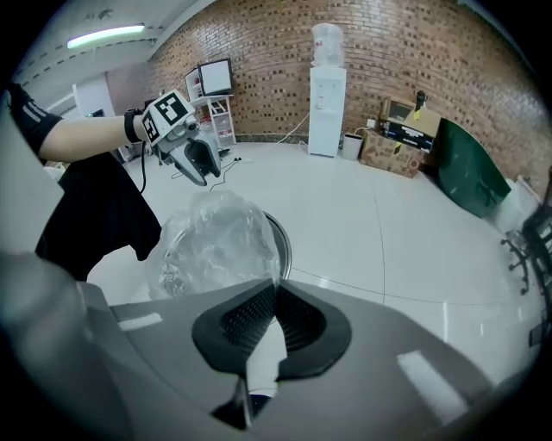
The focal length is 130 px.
Does the point at x=380, y=226 sit beyond the 1000 mm mark from the camera? nope
Work out how far the point at x=373, y=183 is from the camera's viewpoint. Report lengths in mm. Digits only. 866
Camera distance of the point at x=337, y=172 in mm? Digits only. 988
